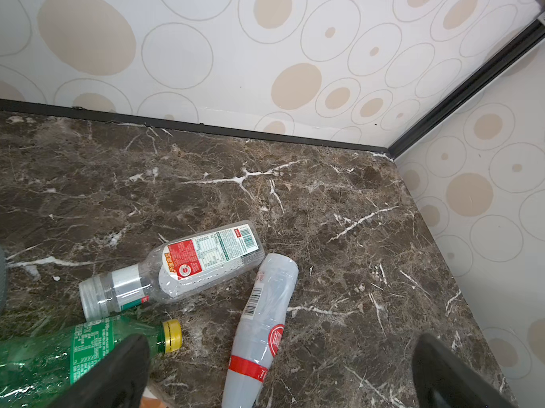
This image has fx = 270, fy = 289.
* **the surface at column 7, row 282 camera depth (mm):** 280
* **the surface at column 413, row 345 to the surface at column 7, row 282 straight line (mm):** 585
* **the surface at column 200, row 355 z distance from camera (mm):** 329
